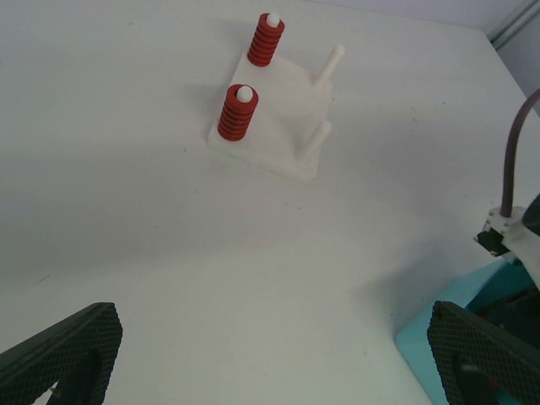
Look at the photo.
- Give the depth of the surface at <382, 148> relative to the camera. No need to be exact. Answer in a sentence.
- It's roughly 43 cm from the lens.
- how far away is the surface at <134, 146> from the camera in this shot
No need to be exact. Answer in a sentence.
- The surface at <134, 146> sits about 32 cm away.
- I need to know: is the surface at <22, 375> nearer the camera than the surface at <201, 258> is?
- yes
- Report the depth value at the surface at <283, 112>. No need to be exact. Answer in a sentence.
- It's about 38 cm away.
